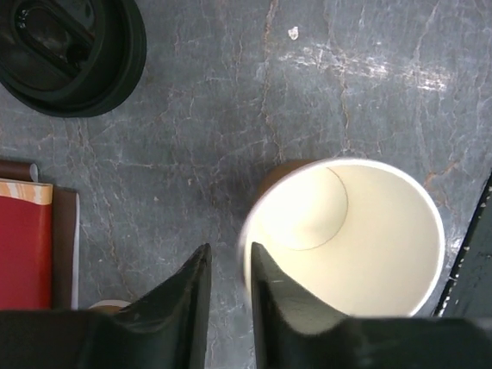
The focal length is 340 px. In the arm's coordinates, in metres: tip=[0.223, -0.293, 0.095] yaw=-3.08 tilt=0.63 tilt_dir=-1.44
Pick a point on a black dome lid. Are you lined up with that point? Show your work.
Black dome lid: at (61, 52)
Going straight down, the gripper lands at: (238, 204)
Gap right in the image ≈ -0.094 m
Gap up in the image ≈ 0.092 m
Image right, in the arm's axes = (cos(yaw), sin(yaw)) = (cos(-3.08), sin(-3.08)) = (-0.998, -0.062)
Image up, in the arm's axes = (-sin(yaw), cos(yaw)) = (0.062, -0.998)
Move = gap right × image right + gap up × image up = -0.094 × (-0.998, -0.062) + 0.092 × (0.062, -0.998) = (0.100, -0.086) m
Target = tip + move = (0.223, -0.293) + (0.100, -0.086) = (0.323, -0.379) m
Distance to move = √(0.100² + (-0.086)²) = 0.132 m
Lined up (within 0.02 m)? 0.132 ≥ 0.02, so no
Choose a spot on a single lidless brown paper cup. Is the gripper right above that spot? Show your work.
Single lidless brown paper cup: at (341, 242)
Going straight down, the gripper lands at: (238, 204)
Gap right in the image ≈ 0.066 m
Gap up in the image ≈ -0.018 m
Image right, in the arm's axes = (cos(yaw), sin(yaw)) = (cos(-3.08), sin(-3.08)) = (-0.998, -0.062)
Image up, in the arm's axes = (-sin(yaw), cos(yaw)) = (0.062, -0.998)
Move = gap right × image right + gap up × image up = 0.066 × (-0.998, -0.062) + (-0.018) × (0.062, -0.998) = (-0.067, 0.014) m
Target = tip + move = (0.223, -0.293) + (-0.067, 0.014) = (0.156, -0.279) m
Distance to move = √((-0.067)² + 0.014²) = 0.068 m
Lined up (within 0.02 m)? 0.068 ≥ 0.02, so no
